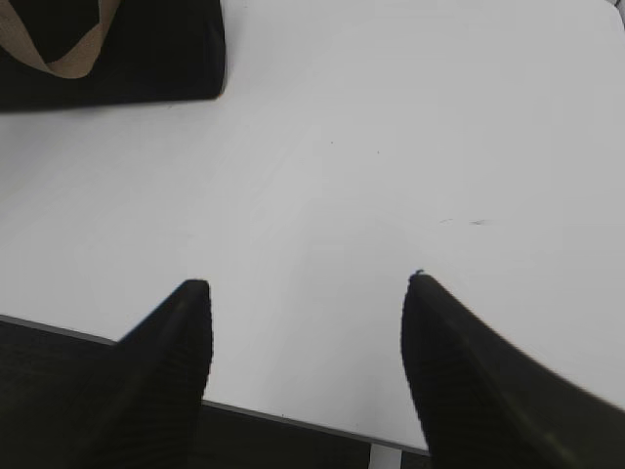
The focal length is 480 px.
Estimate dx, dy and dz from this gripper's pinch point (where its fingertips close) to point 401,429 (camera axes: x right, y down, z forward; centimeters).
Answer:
(5.3, 10.1, 16.7)

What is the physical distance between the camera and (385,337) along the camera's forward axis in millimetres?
320

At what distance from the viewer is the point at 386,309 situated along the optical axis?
1.086 feet

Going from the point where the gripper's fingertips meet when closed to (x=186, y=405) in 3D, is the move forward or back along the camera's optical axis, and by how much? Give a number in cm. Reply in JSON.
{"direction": "back", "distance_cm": 2.3}

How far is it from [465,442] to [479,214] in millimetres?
321

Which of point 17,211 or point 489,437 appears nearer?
point 489,437

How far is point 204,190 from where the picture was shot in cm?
38.0

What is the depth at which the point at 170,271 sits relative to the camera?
339 mm

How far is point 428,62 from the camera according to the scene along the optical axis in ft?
1.591

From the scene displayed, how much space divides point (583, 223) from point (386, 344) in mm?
196

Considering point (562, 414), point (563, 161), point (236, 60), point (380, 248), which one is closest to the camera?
point (562, 414)

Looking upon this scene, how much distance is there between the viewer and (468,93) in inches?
18.19

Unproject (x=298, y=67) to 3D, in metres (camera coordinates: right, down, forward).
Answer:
(-0.016, -0.145, 0.468)

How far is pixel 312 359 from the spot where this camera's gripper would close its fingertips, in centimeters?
19.9

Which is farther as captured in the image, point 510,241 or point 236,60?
point 236,60

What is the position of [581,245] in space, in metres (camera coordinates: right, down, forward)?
(0.205, 0.022, 0.371)

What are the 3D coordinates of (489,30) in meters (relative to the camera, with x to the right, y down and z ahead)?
(0.188, -0.200, 0.519)

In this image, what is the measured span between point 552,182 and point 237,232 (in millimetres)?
264

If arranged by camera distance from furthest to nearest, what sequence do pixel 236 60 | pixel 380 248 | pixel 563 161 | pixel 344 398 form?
pixel 236 60 > pixel 563 161 > pixel 380 248 > pixel 344 398

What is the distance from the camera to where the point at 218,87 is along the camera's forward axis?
434 mm

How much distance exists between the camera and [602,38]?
52.3cm

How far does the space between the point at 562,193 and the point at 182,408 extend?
386mm

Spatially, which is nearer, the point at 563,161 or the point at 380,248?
the point at 380,248

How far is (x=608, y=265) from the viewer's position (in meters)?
0.363

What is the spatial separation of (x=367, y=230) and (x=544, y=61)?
0.946 ft

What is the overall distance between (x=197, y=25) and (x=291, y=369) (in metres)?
0.278

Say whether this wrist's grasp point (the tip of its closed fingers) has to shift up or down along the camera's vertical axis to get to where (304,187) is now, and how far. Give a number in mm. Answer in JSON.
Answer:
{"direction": "up", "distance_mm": 50}
